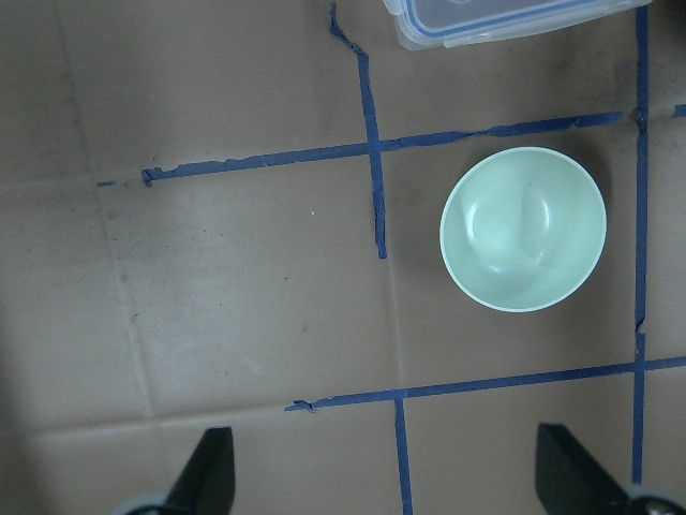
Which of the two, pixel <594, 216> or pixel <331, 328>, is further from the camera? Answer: Pixel <331, 328>.
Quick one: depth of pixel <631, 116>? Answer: 431 mm.
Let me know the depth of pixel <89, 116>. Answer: 428 mm.
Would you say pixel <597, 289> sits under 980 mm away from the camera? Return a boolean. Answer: True
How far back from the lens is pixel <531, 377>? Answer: 483 mm.
